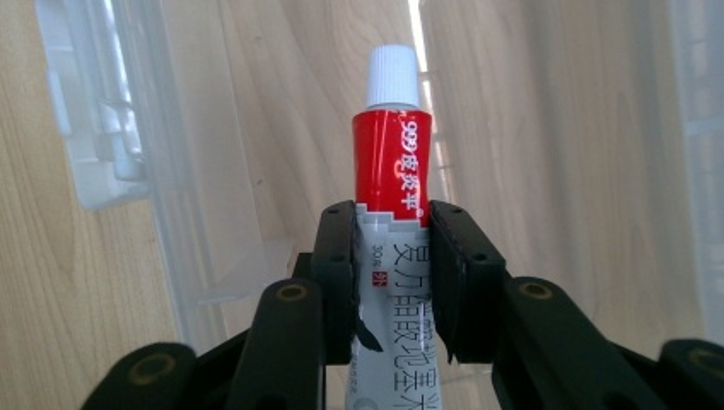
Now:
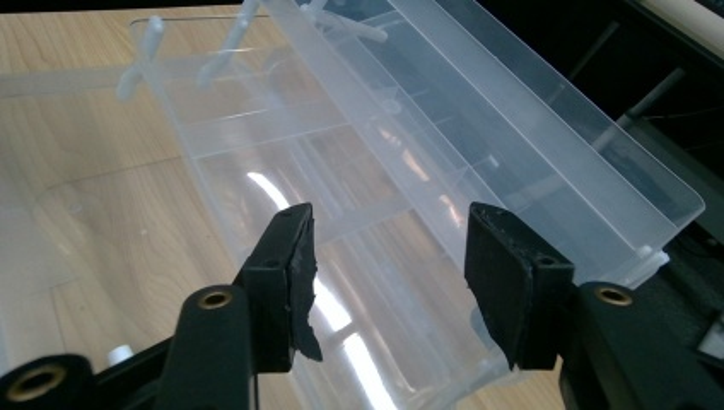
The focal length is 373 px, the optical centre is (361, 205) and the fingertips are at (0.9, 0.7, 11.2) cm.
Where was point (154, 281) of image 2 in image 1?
[354, 26]
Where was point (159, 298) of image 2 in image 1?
[356, 57]
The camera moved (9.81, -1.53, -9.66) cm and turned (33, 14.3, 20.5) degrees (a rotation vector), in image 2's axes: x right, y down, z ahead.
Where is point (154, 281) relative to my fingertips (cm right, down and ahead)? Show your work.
Match in image 1: (354, 26)
Lens distortion: small
With the camera's turn undone = (354, 26) rotated by (-33, -14.3, -20.5) degrees = (240, 277)
Parallax in x = 240 − 154 = 86 px
Pixels from centre = 240 − 361 = -121 px
Depth = (focal length × move right − pixels from centre × move ahead) / parallax = (373 × 9.81 − (-121) × (-9.66)) / 86 = (3659.13 − 1168.86) / 86 = 2490.27 / 86 = 29.0 cm
Right of the camera = (x − centre x) × depth / focal length = (154 − 361) × 29.0 / 373 = -16.1 cm
Down from the camera = (y − centre y) × depth / focal length = (281 − 205) × 29.0 / 373 = 5.9 cm
Offset = (right, down, depth) − fingertips = (-16.1, 5.9, 29.0) − (0.9, 0.7, 11.2) = (-17.0, 5.2, 17.8) cm
Would the fingertips close on that exact spot? no
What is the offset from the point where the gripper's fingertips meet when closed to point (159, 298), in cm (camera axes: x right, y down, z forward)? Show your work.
Match in image 1: (356, 57)
Lens distortion: small
With the camera's turn undone = (356, 57) rotated by (-33, -14.3, -20.5) degrees = (249, 304)
Parallax in x = 249 − 159 = 90 px
Pixels from centre = 249 − 361 = -112 px
Depth = (focal length × move right − pixels from centre × move ahead) / parallax = (373 × 9.81 − (-112) × (-9.66)) / 90 = (3659.13 − 1081.92) / 90 = 2577.21 / 90 = 28.6 cm
Right of the camera ≈ -15.6 cm
Down from the camera ≈ 7.2 cm
Offset = (right, down, depth) − fingertips = (-15.6, 7.2, 28.6) − (0.9, 0.7, 11.2) = (-16.5, 6.5, 17.4) cm
Would the fingertips close on that exact spot? no
